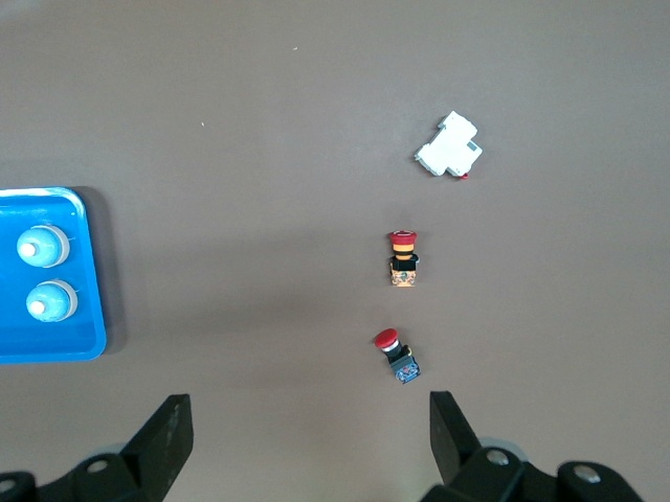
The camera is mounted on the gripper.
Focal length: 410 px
Query: Looking from the camera, how much further away is the point at 493,389 than the point at 602,82? No need to be exact.
Result: 3 in
Query: depth of the bright-blue tray seen at 43,346
No need to be exact.
Result: 25 in
Query: Give the range difference of the point at 148,302 relative to the point at 483,468. No need to be exact.
Result: 21 in
Query: What distance is the point at 417,478 from the camera at? No need to be exact.
Result: 26 in
Query: please estimate depth for the point at 328,187
No need to be exact.
Result: 23 in
Query: What depth does the camera see the point at 299,442 at? No need to be exact.
Result: 26 in
Query: What's the straight distance from the point at 328,187 over to the bright-blue tray seen at 43,346? No need to be exact.
Result: 20 in
